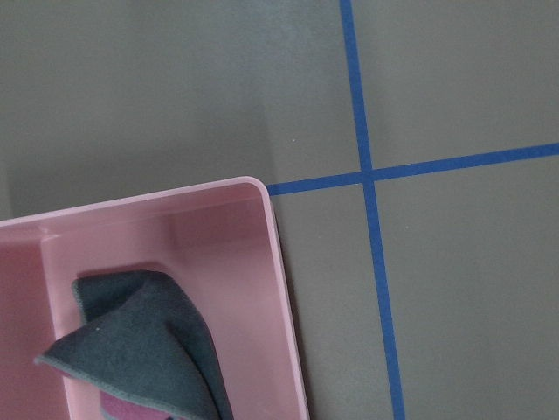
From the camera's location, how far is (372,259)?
0.360 meters

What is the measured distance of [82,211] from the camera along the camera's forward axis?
27.8 cm

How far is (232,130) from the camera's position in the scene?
36.9 centimetres

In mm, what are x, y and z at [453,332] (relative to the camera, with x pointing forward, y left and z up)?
(355, -152, -109)

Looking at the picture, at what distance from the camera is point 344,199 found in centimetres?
36.1

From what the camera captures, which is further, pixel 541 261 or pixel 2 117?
pixel 2 117

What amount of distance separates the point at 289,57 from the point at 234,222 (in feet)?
0.515

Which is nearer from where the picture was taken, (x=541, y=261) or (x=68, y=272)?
(x=541, y=261)

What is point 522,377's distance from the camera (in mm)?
351

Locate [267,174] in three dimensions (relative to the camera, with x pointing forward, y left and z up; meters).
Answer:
(0.367, 0.012, 0.031)

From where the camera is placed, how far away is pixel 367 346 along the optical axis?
1.187 feet

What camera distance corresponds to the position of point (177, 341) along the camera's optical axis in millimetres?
338

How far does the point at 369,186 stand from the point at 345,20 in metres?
0.149

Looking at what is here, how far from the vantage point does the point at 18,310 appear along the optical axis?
35.1cm

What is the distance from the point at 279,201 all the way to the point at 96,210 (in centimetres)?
15.3

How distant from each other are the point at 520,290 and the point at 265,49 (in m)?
0.308

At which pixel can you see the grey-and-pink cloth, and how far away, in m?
[148,349], 0.323 m

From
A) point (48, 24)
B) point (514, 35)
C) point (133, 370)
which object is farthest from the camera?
point (48, 24)
